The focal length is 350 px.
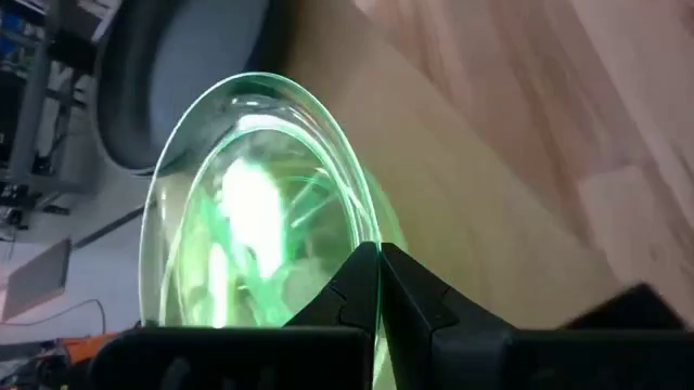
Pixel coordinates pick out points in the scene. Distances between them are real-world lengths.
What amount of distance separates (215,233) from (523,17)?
0.290 m

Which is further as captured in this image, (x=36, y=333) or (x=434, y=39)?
(x=36, y=333)

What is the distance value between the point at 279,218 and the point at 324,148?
0.038 meters

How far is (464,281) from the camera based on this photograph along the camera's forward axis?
267 millimetres

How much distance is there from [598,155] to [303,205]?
0.207 meters

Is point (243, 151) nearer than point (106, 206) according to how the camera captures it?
Yes

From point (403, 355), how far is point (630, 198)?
0.729 ft

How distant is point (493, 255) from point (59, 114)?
12.366ft

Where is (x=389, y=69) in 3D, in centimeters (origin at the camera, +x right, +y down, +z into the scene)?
(4.1, -13.0, 35.4)

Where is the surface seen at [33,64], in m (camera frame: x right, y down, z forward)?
(-2.391, -1.010, 2.626)

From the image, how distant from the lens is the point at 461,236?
0.906ft

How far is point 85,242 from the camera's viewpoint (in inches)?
105.95

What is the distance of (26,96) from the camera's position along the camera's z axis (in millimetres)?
2537

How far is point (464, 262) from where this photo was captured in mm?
270

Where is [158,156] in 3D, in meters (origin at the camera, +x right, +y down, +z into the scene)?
(-0.128, -0.028, 0.234)

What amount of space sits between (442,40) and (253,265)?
0.908 feet

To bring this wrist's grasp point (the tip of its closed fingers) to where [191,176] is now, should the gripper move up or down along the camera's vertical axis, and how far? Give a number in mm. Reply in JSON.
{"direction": "up", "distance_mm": 30}

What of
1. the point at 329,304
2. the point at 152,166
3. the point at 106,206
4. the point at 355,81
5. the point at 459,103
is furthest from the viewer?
the point at 106,206

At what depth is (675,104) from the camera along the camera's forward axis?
21.7 cm

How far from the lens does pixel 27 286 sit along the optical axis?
2.875 m

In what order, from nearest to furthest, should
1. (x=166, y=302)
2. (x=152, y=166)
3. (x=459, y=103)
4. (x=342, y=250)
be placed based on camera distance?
1. (x=342, y=250)
2. (x=166, y=302)
3. (x=152, y=166)
4. (x=459, y=103)

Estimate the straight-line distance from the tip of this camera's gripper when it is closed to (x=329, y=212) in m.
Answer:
0.044

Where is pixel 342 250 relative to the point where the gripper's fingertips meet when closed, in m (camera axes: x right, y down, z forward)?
(-0.013, 0.002, 0.034)

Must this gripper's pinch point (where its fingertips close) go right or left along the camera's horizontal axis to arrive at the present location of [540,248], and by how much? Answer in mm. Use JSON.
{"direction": "right", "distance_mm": 123}

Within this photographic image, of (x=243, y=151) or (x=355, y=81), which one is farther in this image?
(x=355, y=81)

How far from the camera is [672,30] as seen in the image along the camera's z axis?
0.742ft

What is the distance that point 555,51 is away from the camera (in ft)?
0.870
